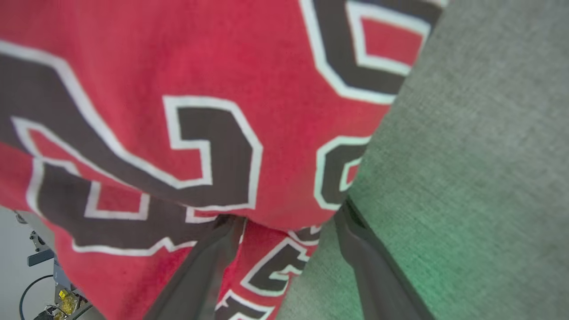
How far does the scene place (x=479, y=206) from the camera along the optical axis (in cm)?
7.4

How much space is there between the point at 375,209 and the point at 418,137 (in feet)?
0.096

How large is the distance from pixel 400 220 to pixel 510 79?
57 mm

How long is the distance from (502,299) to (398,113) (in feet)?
0.265

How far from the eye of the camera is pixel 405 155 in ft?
0.248

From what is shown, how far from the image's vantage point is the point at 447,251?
0.257ft

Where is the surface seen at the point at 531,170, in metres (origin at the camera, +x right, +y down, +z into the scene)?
(0.082, 0.004, 0.069)

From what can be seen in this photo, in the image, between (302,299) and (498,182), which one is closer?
(498,182)

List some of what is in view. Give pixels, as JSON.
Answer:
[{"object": "garment", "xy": [178, 89]}]

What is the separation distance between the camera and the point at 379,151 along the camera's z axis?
0.253 ft

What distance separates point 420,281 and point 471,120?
0.062 meters

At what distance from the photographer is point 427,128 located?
7.3 centimetres

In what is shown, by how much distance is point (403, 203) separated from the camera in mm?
78

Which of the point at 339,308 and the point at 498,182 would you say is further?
the point at 339,308

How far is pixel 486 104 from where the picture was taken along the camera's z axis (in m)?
0.069

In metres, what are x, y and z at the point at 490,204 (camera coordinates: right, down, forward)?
(0.070, 0.016, 0.073)

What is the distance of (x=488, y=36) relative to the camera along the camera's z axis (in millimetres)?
66
